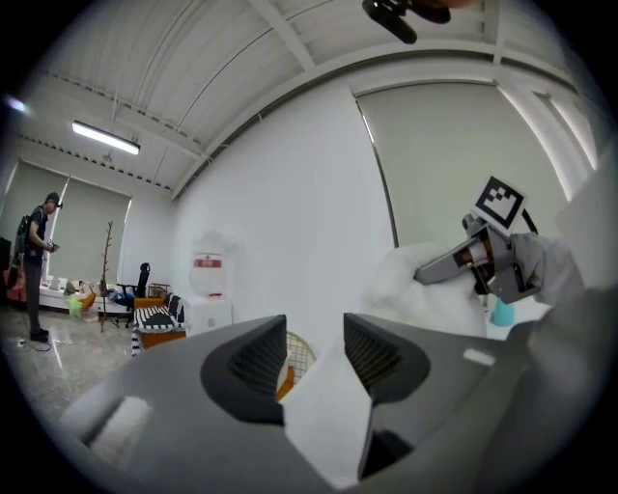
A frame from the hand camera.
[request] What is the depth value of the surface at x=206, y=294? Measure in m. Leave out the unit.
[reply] 0.85
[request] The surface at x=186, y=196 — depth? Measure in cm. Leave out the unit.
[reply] 219
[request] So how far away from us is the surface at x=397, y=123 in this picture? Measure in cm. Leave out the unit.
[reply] 73
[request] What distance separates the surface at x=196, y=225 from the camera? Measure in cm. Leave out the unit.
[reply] 157
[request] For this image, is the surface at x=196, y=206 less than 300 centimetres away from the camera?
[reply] yes
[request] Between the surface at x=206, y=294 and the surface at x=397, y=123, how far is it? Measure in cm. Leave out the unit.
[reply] 176
